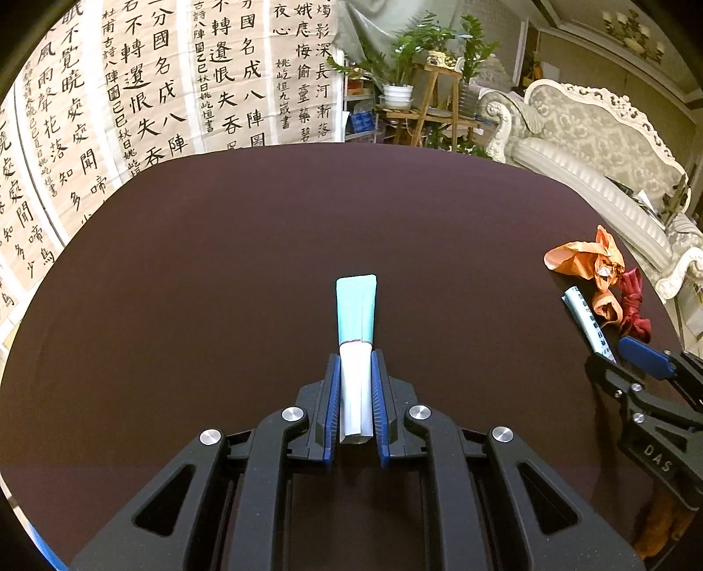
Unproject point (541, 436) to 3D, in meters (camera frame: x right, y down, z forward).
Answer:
(0.098, 0.074, 0.102)

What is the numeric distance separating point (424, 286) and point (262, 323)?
100 millimetres

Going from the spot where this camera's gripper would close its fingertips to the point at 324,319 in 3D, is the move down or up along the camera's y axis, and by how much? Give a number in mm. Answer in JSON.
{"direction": "up", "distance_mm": 22}

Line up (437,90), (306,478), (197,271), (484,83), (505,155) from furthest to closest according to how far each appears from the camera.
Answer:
(484,83), (505,155), (437,90), (197,271), (306,478)

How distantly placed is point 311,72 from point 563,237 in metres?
1.075

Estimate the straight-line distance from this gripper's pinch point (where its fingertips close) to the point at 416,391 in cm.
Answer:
3.3

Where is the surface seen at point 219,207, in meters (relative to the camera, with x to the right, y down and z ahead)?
(-0.126, -0.082, 0.219)

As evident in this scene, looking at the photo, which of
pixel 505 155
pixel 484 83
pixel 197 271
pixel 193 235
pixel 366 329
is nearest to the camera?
pixel 366 329

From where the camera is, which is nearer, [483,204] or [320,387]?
[320,387]

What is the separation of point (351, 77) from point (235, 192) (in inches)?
53.06

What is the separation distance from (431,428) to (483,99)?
6.423 feet

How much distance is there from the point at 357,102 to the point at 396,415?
1624mm

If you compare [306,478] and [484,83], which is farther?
[484,83]

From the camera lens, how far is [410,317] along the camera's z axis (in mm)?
150

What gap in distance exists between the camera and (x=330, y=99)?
93.2 centimetres

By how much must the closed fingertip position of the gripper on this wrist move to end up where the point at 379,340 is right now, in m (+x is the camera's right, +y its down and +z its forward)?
(0.013, -0.012, 0.009)

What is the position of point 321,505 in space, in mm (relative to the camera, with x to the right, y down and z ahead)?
(-14, 86, 85)

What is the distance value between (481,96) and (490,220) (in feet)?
5.841

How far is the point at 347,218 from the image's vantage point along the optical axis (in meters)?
0.209

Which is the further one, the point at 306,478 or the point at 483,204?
the point at 483,204

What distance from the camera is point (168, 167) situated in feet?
1.012

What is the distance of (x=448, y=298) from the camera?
160 mm

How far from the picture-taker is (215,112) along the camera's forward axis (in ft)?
2.230

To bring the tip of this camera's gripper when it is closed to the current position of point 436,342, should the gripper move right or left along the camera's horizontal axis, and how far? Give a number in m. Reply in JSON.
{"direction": "right", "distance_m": 0.044}

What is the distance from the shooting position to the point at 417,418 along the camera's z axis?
0.073 meters

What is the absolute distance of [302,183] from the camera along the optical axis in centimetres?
24.8

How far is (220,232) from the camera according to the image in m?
0.195
